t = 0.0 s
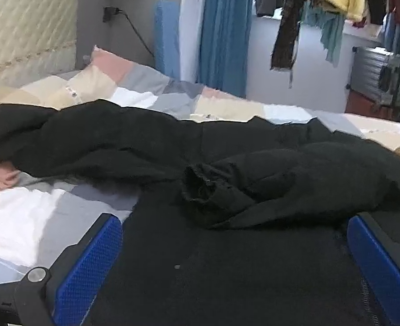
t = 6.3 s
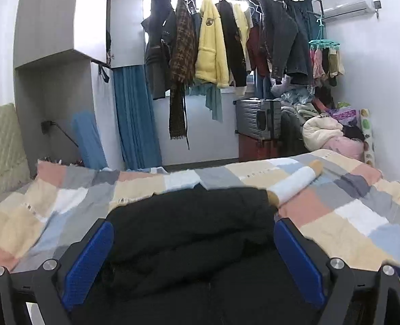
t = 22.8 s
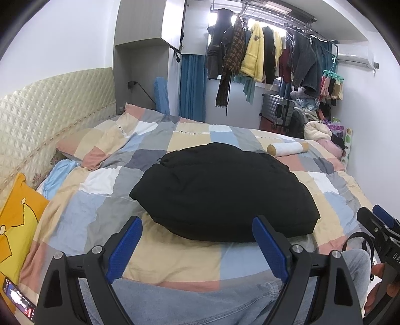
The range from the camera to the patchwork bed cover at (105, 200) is 451 mm.
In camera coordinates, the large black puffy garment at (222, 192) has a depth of 342 mm.
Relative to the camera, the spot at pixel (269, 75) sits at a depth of 1150 mm.
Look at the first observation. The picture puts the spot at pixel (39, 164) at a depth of 457 mm.
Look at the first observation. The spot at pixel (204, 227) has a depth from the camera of 367 mm.
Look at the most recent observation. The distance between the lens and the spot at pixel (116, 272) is 62 mm.
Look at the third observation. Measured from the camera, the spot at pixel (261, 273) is 302 mm away.
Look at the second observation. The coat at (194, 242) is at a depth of 418 mm.
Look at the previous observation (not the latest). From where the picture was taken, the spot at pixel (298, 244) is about 85 mm away.
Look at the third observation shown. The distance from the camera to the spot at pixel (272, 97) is 1889 mm.
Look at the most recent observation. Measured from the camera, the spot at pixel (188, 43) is 1628 mm away.
